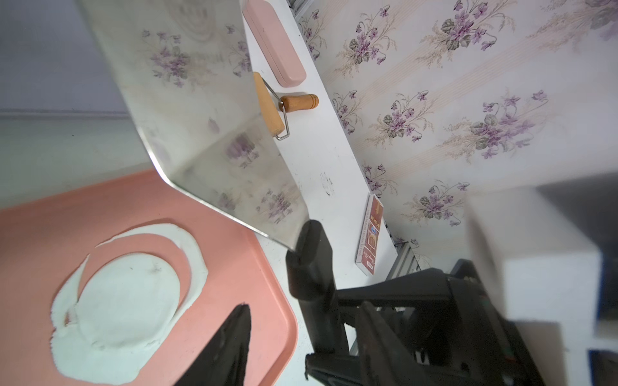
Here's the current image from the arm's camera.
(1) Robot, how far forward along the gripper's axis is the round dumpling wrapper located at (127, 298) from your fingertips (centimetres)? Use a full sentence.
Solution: Moving straight along its axis, the tool tip reaches the level of the round dumpling wrapper located at (127, 298) after 7.2 cm.
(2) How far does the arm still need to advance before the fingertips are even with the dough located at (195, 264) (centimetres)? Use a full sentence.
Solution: The forward offset of the dough located at (195, 264) from the gripper's fingertips along the gripper's pointing direction is 11.8 cm.
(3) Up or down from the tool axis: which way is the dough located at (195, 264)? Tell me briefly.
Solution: Move the gripper down.
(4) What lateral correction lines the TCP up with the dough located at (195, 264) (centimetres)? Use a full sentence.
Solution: In the left-right direction, the dough located at (195, 264) is displaced from the claw by 12.4 cm left.
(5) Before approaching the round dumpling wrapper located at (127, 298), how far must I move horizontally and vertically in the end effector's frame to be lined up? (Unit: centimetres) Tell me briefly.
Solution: Move the gripper 16.3 cm left and 8.3 cm down.
